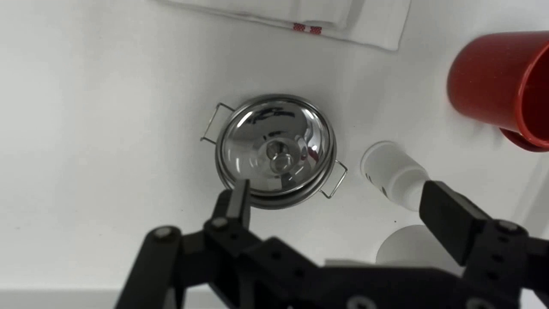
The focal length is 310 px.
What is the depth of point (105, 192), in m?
0.275
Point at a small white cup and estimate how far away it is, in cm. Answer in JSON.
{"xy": [397, 175], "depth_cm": 26.2}
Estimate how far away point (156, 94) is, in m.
0.253
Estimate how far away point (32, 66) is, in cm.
23.1
